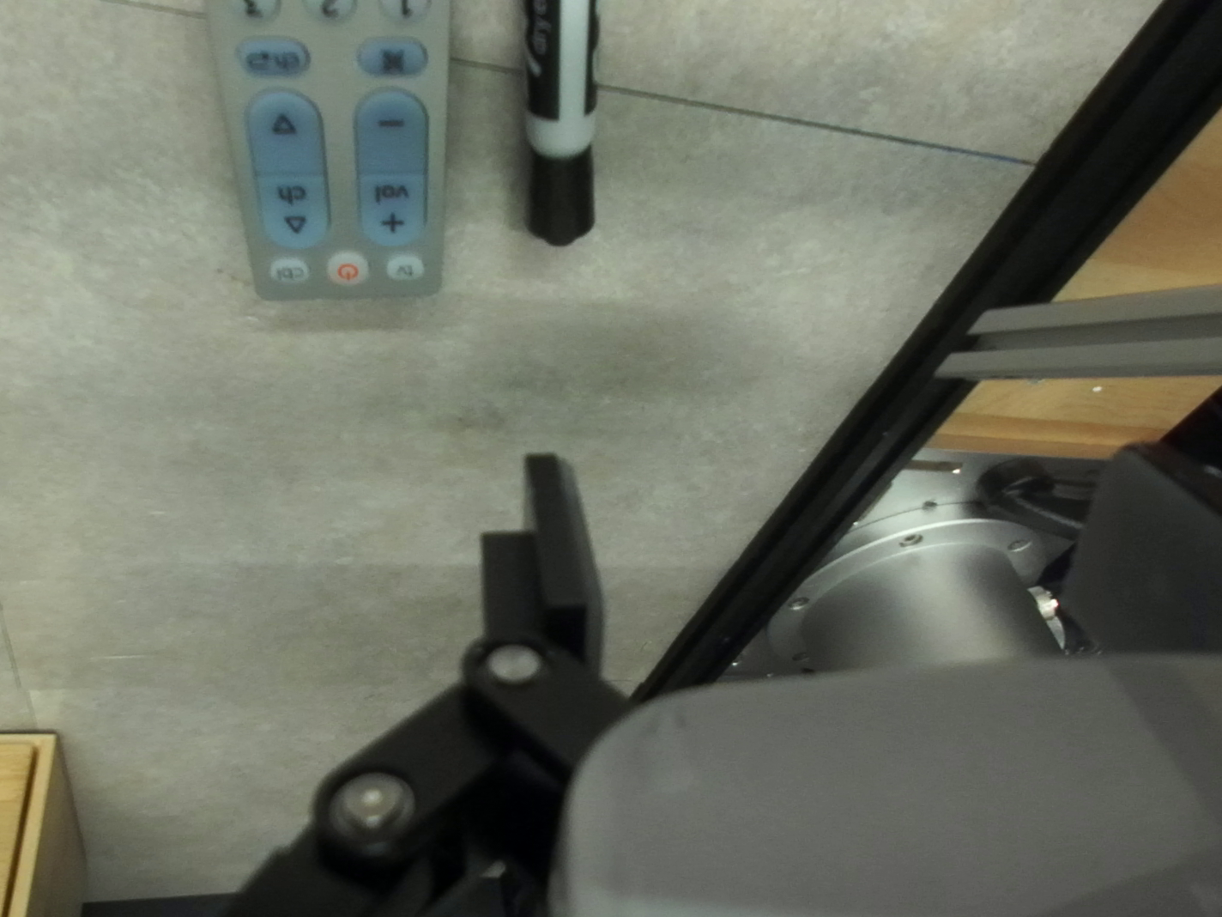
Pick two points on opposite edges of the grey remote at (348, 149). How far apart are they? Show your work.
Physical span ≈ 4.6 cm
Opposite edges: (232, 149), (445, 149)
Span in the image = 445 - 232 = 213 px
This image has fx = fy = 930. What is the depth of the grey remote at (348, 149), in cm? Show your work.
Distance from the camera = focal length · physical span / span in the image = 930 · 4.6 / 213 = 20.1 cm
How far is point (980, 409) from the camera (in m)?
0.34
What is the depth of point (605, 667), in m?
0.46
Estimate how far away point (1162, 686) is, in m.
0.08
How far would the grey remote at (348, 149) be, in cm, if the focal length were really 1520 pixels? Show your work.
Distance from the camera = focal length · physical span / span in the image = 1520 · 4.6 / 213 = 32.8 cm
